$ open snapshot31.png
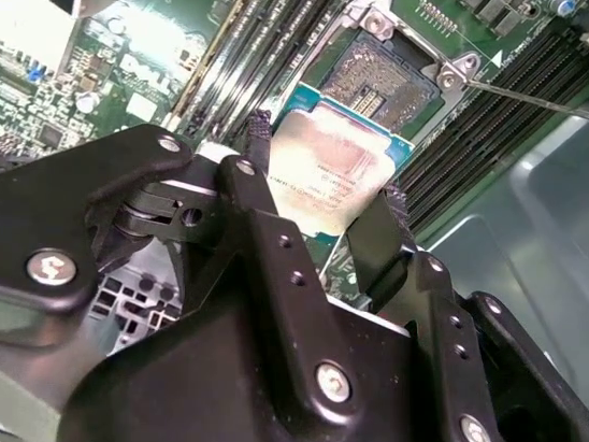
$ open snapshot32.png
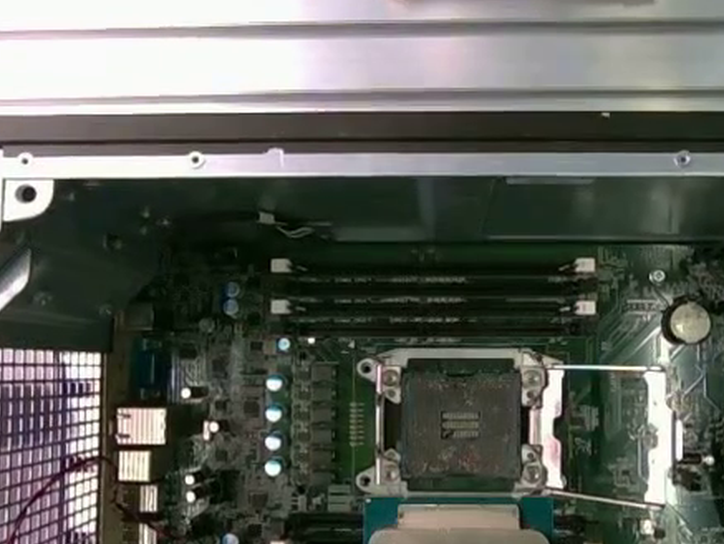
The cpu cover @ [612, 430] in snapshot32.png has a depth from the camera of 31.1 centimeters.
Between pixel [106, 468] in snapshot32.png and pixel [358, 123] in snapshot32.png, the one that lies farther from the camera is pixel [106, 468] in snapshot32.png.
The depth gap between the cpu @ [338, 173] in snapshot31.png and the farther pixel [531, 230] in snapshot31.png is 6.9 centimeters.
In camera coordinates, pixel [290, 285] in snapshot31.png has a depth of 7.5 centimeters.
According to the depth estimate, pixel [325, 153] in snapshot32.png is 19.0 centimeters from the camera.
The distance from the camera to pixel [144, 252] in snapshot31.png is 30.1 centimeters.
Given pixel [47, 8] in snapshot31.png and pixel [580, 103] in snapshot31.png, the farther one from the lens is pixel [580, 103] in snapshot31.png.
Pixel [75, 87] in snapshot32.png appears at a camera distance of 38.3 centimeters.
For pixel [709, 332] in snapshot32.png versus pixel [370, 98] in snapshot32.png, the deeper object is pixel [370, 98] in snapshot32.png.
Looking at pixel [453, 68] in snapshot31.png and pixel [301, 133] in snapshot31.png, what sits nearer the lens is pixel [301, 133] in snapshot31.png.
